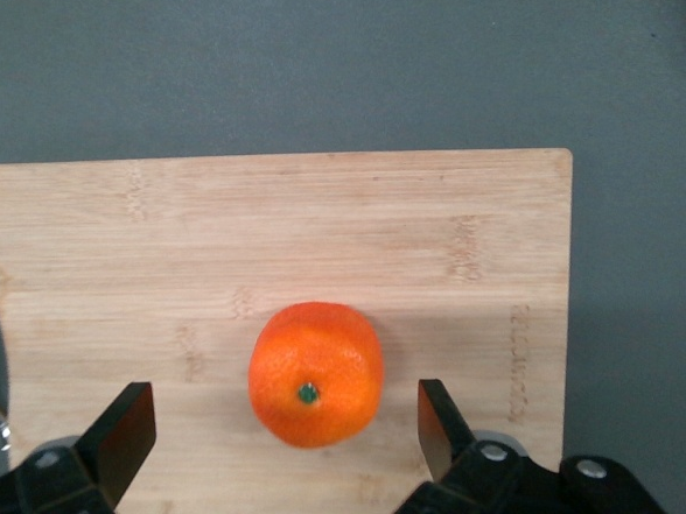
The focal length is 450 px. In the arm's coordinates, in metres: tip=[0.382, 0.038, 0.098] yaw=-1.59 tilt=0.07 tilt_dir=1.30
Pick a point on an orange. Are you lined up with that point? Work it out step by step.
Orange: pixel (316, 361)
Where the gripper would land: (298, 372)
Gap right in the image ≈ 0.008 m
Gap up in the image ≈ 0.004 m
Image right, in the arm's axes = (cos(yaw), sin(yaw)) = (cos(-1.59), sin(-1.59)) = (-0.019, -1.000)
Image up, in the arm's axes = (-sin(yaw), cos(yaw)) = (1.000, -0.019)
Move = gap right × image right + gap up × image up = 0.008 × (-0.019, -1.000) + 0.004 × (1.000, -0.019) = (0.004, -0.008) m
Goal = tip + move = (0.382, 0.038) + (0.004, -0.008) = (0.386, 0.030) m
Length of the move = √(0.004² + (-0.008)²) = 0.009 m
Lined up (within 0.02 m)? 0.009 < 0.02, so yes
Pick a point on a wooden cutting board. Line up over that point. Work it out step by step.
Wooden cutting board: pixel (140, 269)
Where the gripper would land: (298, 372)
Gap right in the image ≈ -0.097 m
Gap up in the image ≈ 0.039 m
Image right, in the arm's axes = (cos(yaw), sin(yaw)) = (cos(-1.59), sin(-1.59)) = (-0.019, -1.000)
Image up, in the arm's axes = (-sin(yaw), cos(yaw)) = (1.000, -0.019)
Move = gap right × image right + gap up × image up = -0.097 × (-0.019, -1.000) + 0.039 × (1.000, -0.019) = (0.041, 0.096) m
Goal = tip + move = (0.382, 0.038) + (0.041, 0.096) = (0.423, 0.134) m
Length of the move = √(0.041² + 0.096²) = 0.104 m
Lined up to begin with (within 0.02 m)? 0.104 ≥ 0.02, so no
